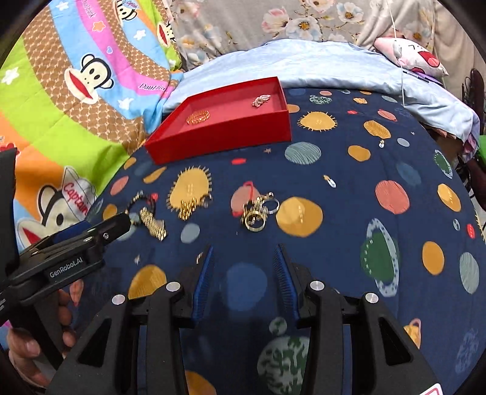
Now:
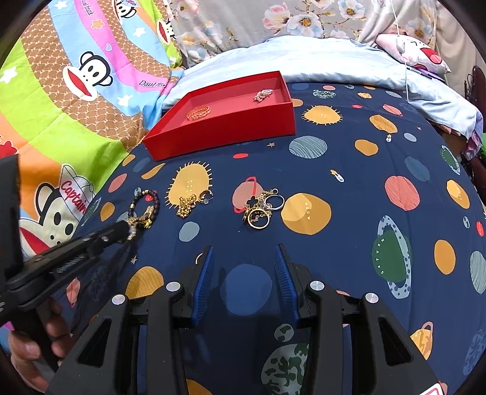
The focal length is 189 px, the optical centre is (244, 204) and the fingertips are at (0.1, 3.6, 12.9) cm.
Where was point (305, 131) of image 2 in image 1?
[301, 137]
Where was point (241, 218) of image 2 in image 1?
[239, 220]
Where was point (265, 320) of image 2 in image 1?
[261, 316]
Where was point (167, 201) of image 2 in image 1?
[169, 204]
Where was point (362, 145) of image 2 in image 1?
[355, 151]
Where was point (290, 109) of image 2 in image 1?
[286, 117]
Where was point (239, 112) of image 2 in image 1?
[237, 120]
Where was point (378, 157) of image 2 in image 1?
[370, 163]
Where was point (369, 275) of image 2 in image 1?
[357, 274]
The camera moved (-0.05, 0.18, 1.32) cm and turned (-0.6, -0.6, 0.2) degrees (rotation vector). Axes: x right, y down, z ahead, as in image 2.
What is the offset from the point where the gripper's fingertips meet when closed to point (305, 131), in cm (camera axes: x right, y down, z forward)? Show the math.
Match in image 1: (301, 137)
Lens distortion: small
Corrected for the turn = (301, 137) rotated by (0.6, 0.6, -0.2) degrees = (303, 134)
Parallax in y = 134 - 131 = 3 px, too small to triangulate
Estimated depth: about 24.7 cm
Right of the camera: about 8.9 cm
Down from the camera: about -10.6 cm
Offset = (right, down, depth) - fingertips = (8.9, -10.6, 24.7) - (0.1, 3.6, 12.9) = (8.8, -14.2, 11.8) cm
Between the fingers? no
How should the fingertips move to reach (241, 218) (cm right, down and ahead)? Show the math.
Match in image 1: (239, 220)
Lens distortion: small
Corrected for the turn = (239, 220) rotated by (0.6, 0.6, -0.2) degrees = (241, 218)
Parallax in x = 241 - 241 = 0 px, too small to triangulate
Estimated depth: about 18.4 cm
Right of the camera = (x - centre x) * depth / focal length = (241 - 244) * 18.4 / 189 = -0.3 cm
Down from the camera = (y - centre y) * depth / focal length = (218 - 204) * 18.4 / 189 = 1.4 cm
Offset = (right, down, depth) - fingertips = (-0.3, 1.4, 18.4) - (0.1, 3.6, 12.9) = (-0.4, -2.2, 5.5) cm
Between the fingers? no
